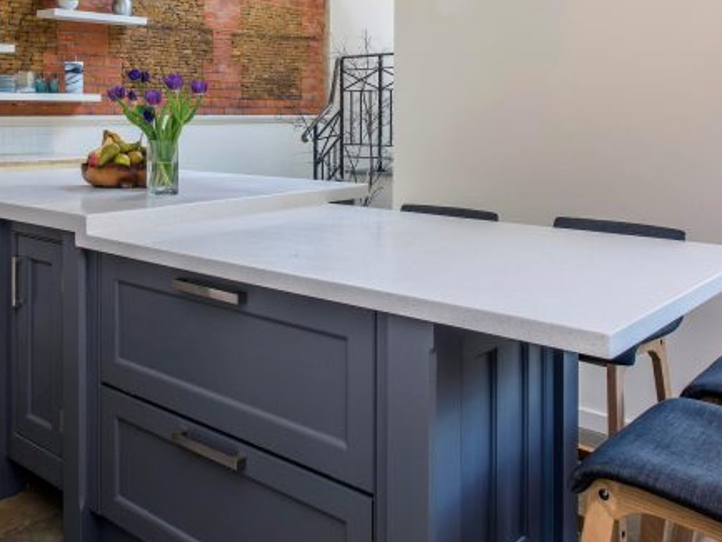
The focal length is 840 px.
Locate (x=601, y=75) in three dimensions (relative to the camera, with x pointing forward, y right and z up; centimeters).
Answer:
(329, 91, 75)

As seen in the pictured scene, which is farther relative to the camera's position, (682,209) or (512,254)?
(682,209)

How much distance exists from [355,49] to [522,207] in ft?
16.6

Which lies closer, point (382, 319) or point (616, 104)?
point (382, 319)

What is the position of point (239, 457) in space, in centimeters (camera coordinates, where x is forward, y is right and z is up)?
(185, -27, -41)

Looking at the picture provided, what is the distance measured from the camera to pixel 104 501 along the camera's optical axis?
7.40ft

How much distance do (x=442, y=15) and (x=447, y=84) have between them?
0.99ft

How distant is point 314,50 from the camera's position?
825 cm

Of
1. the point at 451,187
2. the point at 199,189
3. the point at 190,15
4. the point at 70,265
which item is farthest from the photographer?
the point at 190,15

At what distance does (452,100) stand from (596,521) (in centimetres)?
253

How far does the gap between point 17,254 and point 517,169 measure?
205cm

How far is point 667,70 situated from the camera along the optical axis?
3133 millimetres

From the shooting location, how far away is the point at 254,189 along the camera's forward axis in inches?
114

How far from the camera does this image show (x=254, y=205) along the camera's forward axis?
2596mm

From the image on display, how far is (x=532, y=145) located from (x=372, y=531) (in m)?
2.22

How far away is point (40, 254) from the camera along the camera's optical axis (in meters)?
2.38

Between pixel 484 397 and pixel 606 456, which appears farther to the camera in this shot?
pixel 484 397

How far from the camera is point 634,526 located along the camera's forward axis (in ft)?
8.85

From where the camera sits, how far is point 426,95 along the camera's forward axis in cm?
378

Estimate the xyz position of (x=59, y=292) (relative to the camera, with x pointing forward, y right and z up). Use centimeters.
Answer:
(233, -86, -6)

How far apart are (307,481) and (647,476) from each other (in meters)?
0.67

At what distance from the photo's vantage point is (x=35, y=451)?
8.22ft

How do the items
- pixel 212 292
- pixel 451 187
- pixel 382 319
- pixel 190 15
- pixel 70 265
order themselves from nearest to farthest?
pixel 382 319 < pixel 212 292 < pixel 70 265 < pixel 451 187 < pixel 190 15
